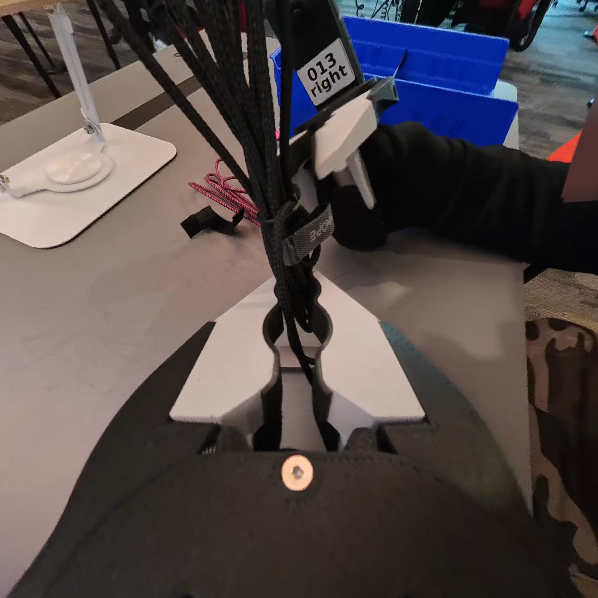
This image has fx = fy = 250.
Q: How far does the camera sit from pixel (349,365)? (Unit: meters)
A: 0.077
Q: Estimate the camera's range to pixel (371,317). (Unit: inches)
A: 3.8
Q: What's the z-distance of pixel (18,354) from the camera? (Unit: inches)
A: 8.4
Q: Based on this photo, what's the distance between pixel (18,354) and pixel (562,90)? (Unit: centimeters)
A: 386.1
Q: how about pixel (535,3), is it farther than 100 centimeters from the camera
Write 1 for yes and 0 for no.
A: 1
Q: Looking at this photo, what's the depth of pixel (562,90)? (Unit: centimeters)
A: 227.5
